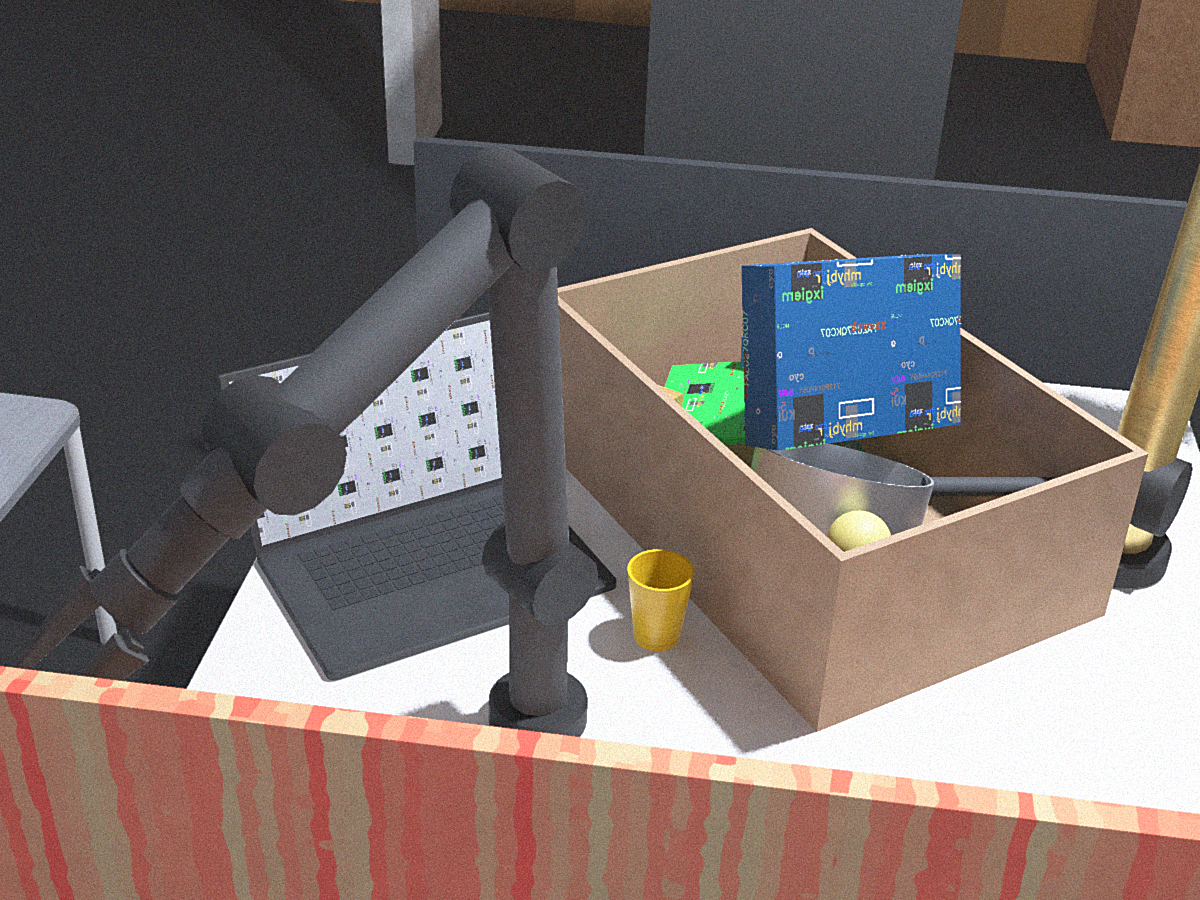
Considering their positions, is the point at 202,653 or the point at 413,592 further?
the point at 202,653

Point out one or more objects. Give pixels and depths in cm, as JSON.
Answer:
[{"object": "box", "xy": [850, 348], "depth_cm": 172.0}]

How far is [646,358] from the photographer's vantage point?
203.8 cm

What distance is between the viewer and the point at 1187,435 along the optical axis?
82.49 inches

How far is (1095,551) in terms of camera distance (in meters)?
1.697

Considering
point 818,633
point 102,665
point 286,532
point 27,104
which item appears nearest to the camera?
point 102,665

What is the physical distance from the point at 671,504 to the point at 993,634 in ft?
1.227

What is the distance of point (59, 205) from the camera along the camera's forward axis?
406.3 cm

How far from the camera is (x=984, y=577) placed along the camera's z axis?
1.616 m

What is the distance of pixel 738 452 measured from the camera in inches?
79.67

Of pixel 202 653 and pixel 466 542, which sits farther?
pixel 202 653

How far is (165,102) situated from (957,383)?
345.0cm

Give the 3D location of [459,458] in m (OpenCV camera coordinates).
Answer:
(-0.169, 0.010, 1.897)

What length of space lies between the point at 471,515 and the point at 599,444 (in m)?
0.174

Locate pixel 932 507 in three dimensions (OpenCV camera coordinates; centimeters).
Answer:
(40.8, 7.1, 193.5)

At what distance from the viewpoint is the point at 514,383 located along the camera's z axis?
1.340m

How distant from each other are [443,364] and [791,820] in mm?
1074

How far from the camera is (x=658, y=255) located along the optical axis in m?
2.454
